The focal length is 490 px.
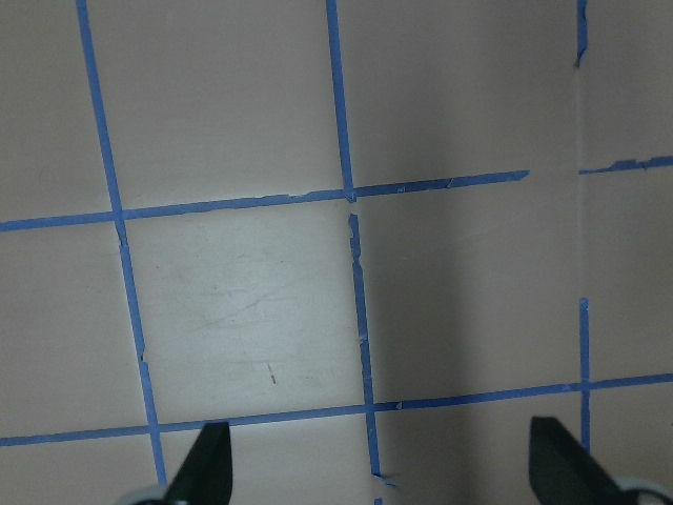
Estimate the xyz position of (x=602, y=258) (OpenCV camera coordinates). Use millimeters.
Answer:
(279, 4, 519)

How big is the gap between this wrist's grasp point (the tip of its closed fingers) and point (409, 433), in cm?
42.0

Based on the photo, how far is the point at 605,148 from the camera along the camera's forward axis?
1.637 feet

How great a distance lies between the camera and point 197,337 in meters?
0.526

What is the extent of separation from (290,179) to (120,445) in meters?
0.354

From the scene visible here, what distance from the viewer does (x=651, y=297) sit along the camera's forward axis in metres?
0.527

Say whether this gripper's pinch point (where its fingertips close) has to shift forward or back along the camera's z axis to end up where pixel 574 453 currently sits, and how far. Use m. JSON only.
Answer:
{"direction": "back", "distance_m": 0.039}

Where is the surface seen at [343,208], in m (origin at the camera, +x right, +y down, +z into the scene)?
(0.004, -0.047, 0.505)

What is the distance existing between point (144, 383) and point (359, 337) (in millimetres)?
240

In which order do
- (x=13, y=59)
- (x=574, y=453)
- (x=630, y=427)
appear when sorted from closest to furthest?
(x=574, y=453) → (x=13, y=59) → (x=630, y=427)

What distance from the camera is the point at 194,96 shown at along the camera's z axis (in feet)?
1.584

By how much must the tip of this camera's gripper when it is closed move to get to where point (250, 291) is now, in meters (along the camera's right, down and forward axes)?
(-0.107, -0.018, 0.358)

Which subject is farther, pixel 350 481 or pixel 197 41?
pixel 350 481

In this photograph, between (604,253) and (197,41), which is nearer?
(197,41)

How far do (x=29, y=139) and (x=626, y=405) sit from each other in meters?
0.698

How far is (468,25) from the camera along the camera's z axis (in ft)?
1.563

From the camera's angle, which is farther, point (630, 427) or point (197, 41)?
point (630, 427)

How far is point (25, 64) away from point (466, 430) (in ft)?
1.958

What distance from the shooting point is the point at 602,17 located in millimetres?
477

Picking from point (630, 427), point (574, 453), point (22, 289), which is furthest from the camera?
point (630, 427)

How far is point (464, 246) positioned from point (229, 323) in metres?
0.263

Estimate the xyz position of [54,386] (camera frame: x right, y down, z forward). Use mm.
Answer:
(-312, 145, 533)

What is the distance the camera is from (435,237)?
0.511 metres

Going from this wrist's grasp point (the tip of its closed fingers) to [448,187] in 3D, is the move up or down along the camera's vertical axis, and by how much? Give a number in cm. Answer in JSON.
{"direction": "up", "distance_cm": 12.6}

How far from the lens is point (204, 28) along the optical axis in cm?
47.2

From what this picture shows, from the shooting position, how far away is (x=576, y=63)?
48.4 cm

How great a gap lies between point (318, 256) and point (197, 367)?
0.181 metres
